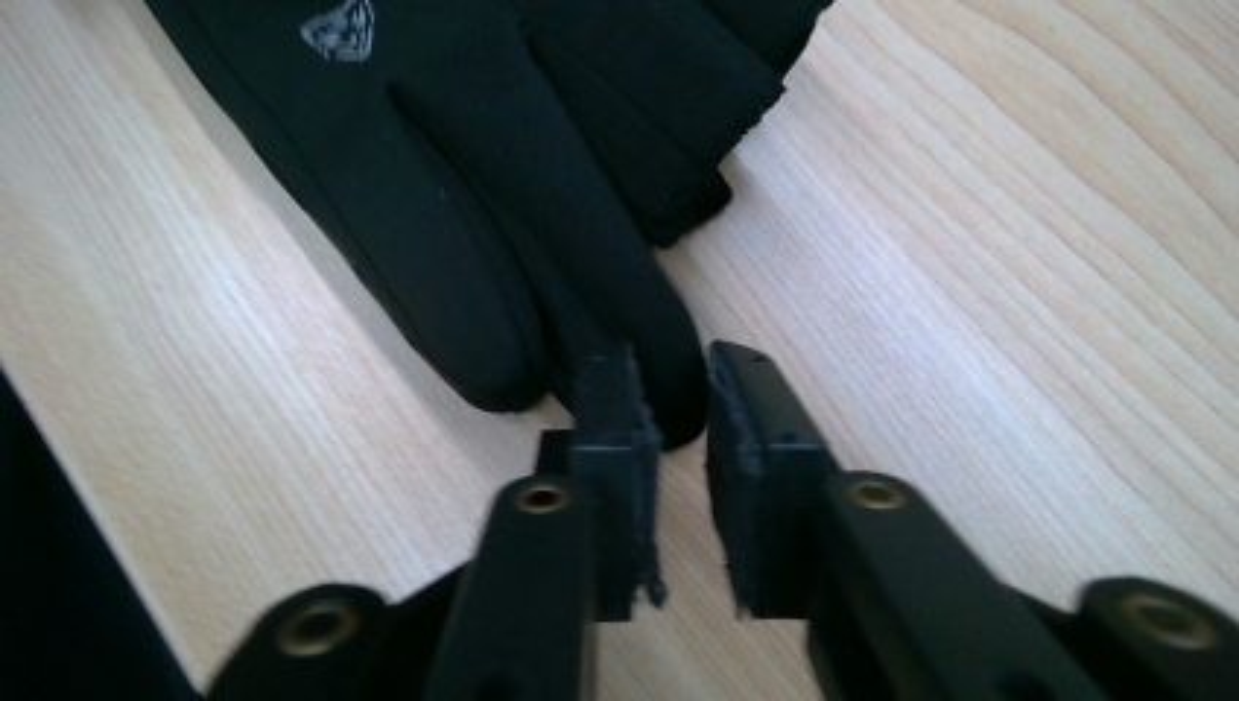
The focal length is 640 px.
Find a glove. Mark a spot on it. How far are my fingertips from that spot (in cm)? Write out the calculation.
Where the fingertips would meet: at (668, 387), depth: about 11.2 cm
Glove: at (398, 112), depth: about 13.1 cm
Forward = object depth - fingertip depth = 13.1 - 11.2 = 1.9 cm
Right of the fingertips: about -5.4 cm
Down from the fingertips: about -5.6 cm
Distance = sqrt(forward^2 + right^2 + down^2) = sqrt(1.9^2 + (-5.4)^2 + (-5.6)^2) = 8.0 cm
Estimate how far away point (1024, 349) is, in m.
0.136
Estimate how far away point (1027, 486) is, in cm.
13.0
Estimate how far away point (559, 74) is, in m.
0.132
